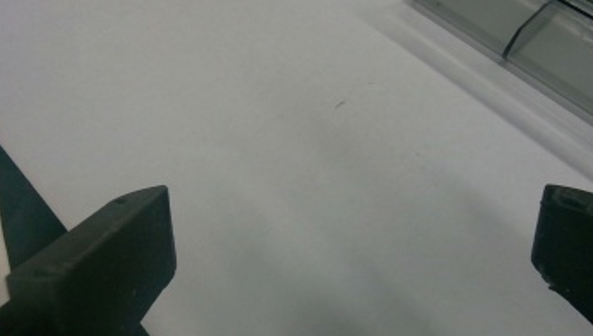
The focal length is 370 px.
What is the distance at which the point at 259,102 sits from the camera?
0.180 meters

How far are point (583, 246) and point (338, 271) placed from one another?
86mm

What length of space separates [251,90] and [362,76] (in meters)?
0.055

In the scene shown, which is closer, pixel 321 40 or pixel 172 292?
pixel 172 292

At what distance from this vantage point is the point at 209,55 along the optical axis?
19.5 centimetres

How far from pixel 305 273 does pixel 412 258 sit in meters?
0.042

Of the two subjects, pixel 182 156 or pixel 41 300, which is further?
pixel 182 156

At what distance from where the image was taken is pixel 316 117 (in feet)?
0.570

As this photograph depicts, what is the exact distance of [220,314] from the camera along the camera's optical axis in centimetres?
13.9

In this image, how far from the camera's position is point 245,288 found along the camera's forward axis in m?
0.142

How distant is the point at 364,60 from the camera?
18.6 cm

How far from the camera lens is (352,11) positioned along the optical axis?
20.2 centimetres

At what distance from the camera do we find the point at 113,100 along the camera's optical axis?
0.612 feet

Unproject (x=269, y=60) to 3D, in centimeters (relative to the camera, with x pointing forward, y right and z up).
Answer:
(19.1, -1.3, 5.4)

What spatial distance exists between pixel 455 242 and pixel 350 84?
8.7 centimetres

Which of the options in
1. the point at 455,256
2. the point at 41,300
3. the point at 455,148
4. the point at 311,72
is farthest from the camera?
the point at 311,72

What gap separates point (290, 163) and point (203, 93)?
5.8 cm

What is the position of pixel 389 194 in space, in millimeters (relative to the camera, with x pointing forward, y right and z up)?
(154, 39, -11)

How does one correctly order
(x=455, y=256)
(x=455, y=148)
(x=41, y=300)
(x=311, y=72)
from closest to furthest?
(x=41, y=300), (x=455, y=256), (x=455, y=148), (x=311, y=72)

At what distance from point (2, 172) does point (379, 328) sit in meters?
0.176

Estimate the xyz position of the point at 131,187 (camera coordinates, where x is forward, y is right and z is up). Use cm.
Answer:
(16.5, -7.1, -0.9)

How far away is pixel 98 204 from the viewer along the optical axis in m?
0.162

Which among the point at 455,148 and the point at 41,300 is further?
the point at 455,148
